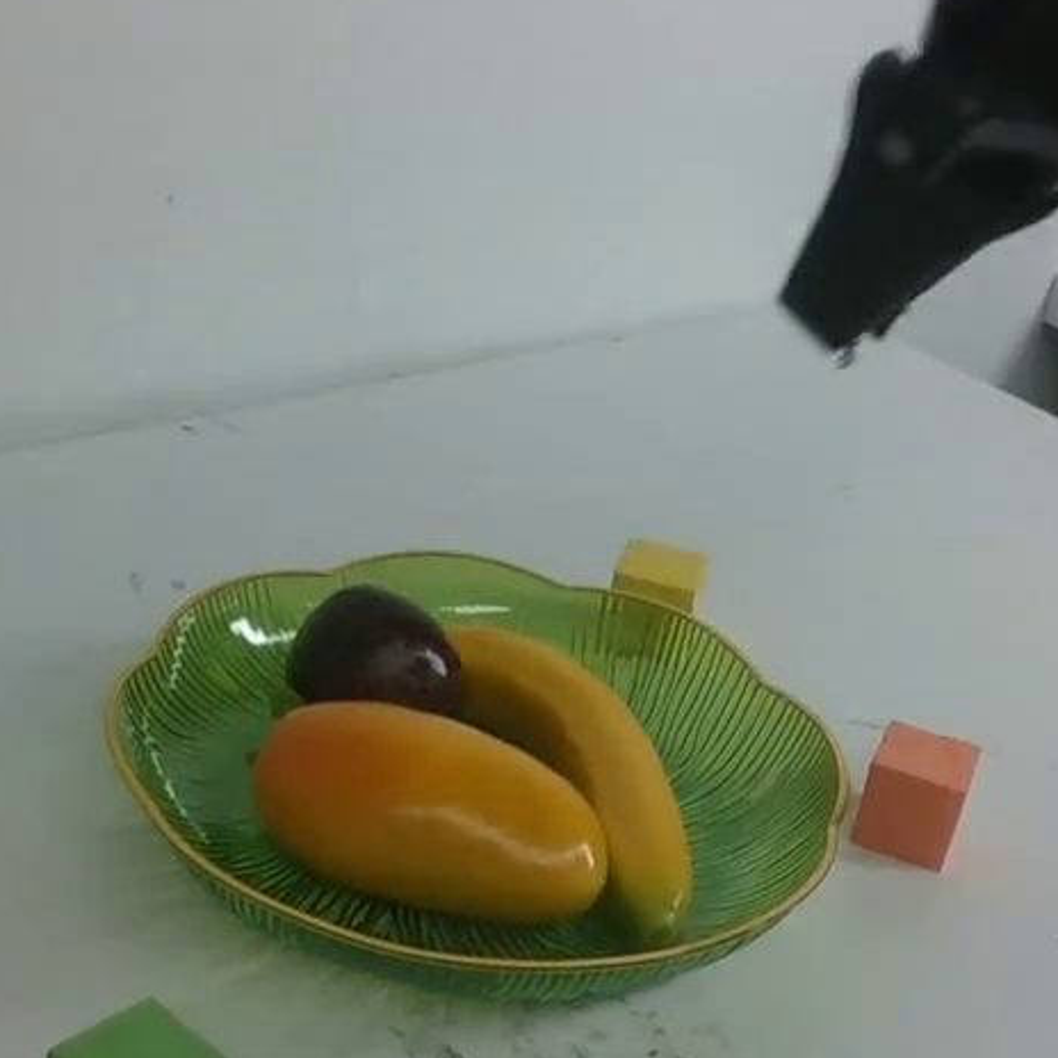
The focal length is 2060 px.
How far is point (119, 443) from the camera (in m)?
0.97
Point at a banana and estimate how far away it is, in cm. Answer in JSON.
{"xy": [543, 705], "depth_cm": 69.8}
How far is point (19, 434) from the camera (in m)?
0.95
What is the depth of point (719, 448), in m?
1.08
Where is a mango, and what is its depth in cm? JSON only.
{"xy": [411, 808], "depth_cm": 63.0}
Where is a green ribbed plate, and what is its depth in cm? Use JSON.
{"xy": [197, 698], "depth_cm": 73.2}
